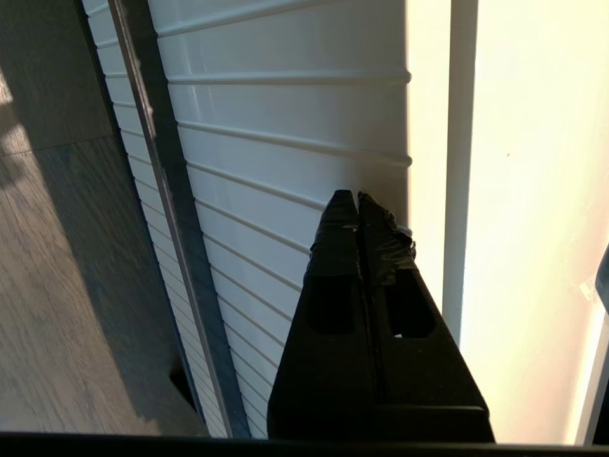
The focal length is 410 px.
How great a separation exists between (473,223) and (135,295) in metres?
0.46

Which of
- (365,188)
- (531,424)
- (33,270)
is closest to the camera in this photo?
(365,188)

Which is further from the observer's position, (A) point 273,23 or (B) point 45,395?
(B) point 45,395

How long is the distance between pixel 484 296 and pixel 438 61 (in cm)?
9.6

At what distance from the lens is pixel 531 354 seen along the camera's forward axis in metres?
0.22

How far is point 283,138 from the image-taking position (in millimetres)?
161

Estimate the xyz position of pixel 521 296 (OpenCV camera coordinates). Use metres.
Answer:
(0.102, 0.032, 0.187)

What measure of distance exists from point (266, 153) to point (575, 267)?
0.19 metres

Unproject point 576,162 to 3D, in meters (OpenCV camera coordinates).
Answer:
(0.130, -0.032, 0.189)

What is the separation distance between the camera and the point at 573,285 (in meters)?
0.23

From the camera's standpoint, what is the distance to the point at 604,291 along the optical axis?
28.4 cm

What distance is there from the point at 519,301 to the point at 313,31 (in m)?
0.15

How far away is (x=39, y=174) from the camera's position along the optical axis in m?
0.41

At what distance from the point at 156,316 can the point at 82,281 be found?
0.341 feet

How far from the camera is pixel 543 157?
16.5cm

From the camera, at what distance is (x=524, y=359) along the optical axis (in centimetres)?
21.3

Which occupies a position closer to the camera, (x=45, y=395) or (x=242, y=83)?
(x=242, y=83)

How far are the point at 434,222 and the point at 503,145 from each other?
0.132 feet

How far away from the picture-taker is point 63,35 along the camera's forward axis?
15.58 inches

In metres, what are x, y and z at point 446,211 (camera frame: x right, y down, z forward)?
(0.049, -0.006, 0.138)

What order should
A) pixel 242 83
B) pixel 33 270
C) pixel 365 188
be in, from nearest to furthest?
pixel 365 188, pixel 242 83, pixel 33 270

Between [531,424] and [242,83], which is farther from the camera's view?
[531,424]

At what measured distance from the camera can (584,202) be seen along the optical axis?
8.23 inches
